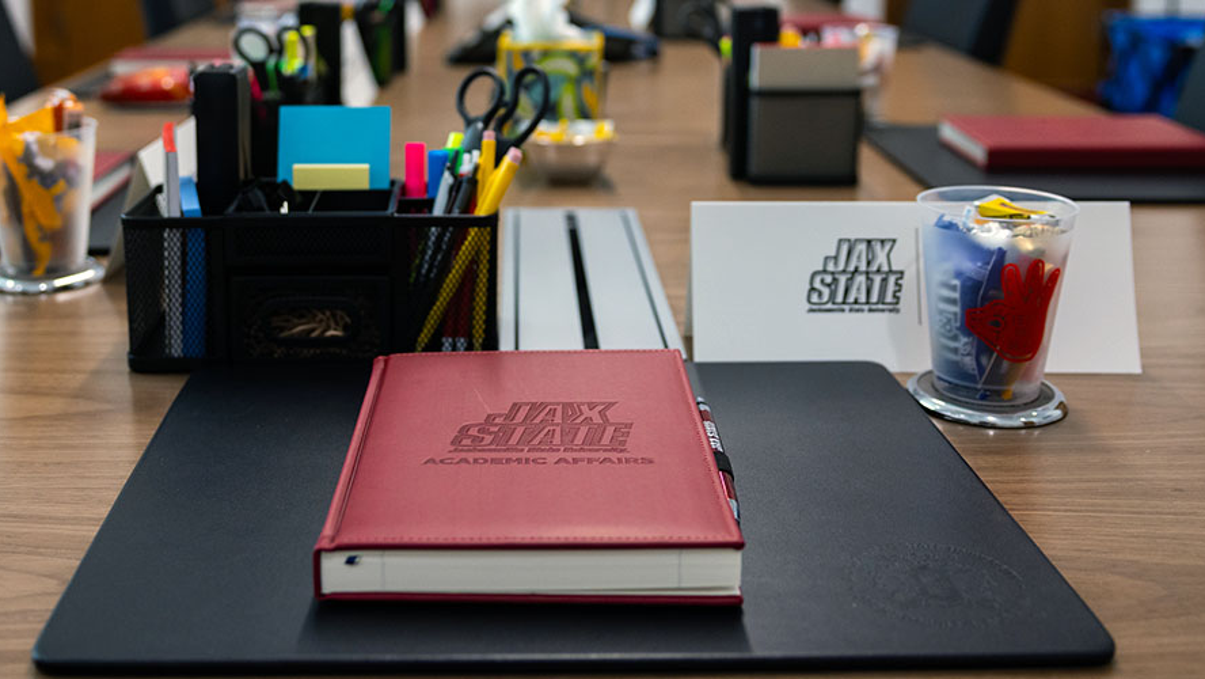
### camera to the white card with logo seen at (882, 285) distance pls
About 119.4 cm

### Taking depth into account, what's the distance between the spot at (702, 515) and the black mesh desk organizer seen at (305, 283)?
About 34.9 cm

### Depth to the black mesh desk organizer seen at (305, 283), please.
About 116.1 cm

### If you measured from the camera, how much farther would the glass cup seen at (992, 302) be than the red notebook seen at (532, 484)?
About 15.1 cm

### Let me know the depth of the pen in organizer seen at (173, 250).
About 116.8 cm

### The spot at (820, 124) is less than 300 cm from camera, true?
Yep

